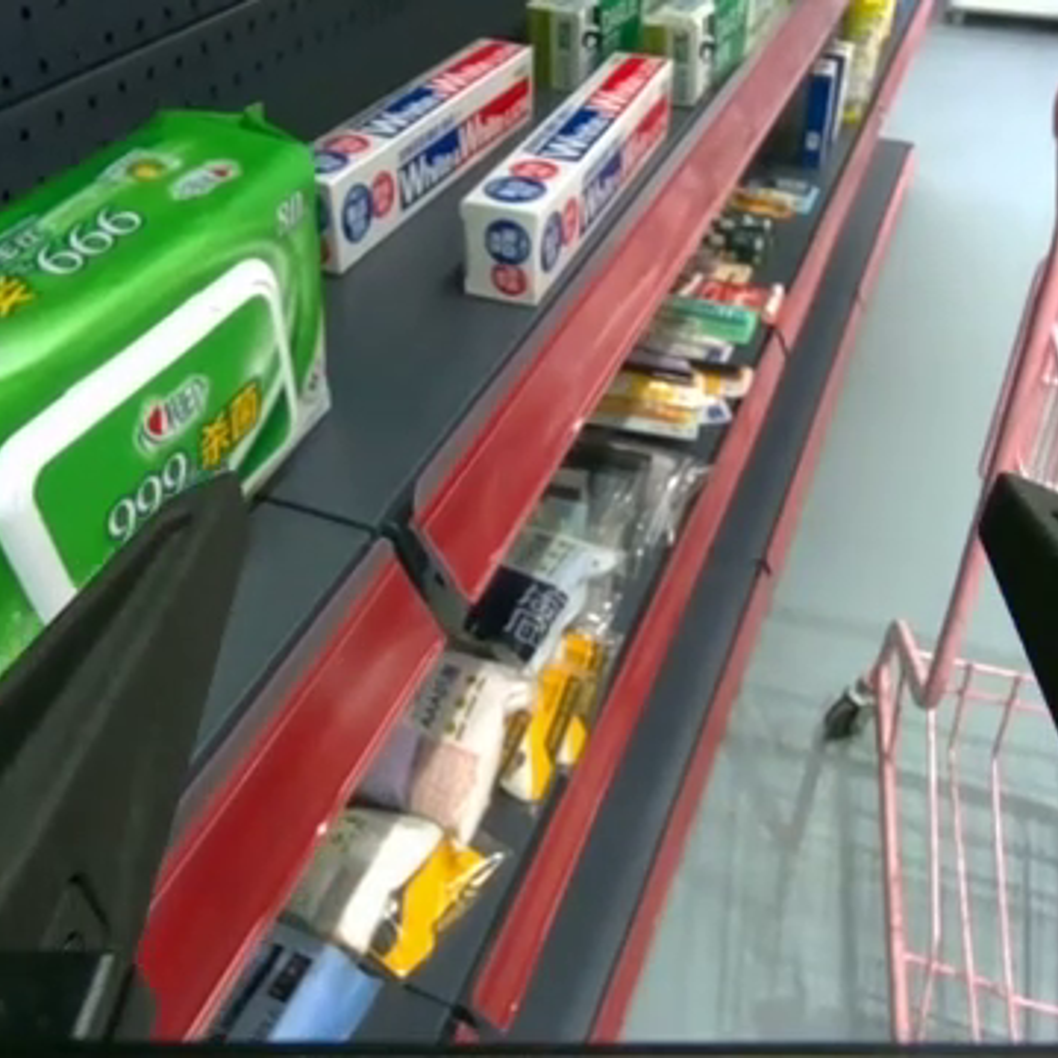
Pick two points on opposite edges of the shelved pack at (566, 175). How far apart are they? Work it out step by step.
Real size ~ 5.1 cm
Endpoints: (523, 142), (607, 207)
Size in the image = sqrt((607 - 523)**2 + (207 - 142)**2) = 106 px
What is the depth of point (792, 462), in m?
1.537
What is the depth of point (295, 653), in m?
0.284
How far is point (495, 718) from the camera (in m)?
0.680
